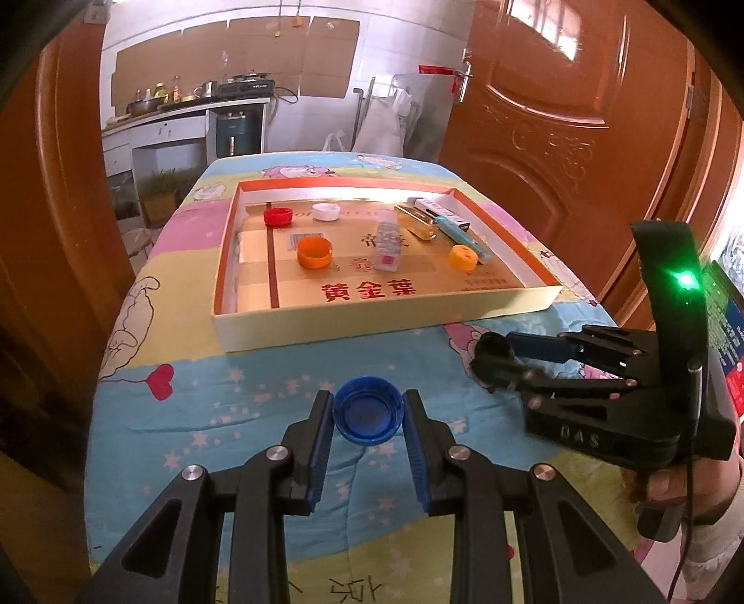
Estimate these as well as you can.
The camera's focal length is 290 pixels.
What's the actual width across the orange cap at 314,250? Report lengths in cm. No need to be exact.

The orange cap at 314,250: about 3 centimeters.

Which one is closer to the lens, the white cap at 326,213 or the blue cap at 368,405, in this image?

The blue cap is nearer.

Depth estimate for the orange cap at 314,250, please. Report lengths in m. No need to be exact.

The depth is 0.23 meters.

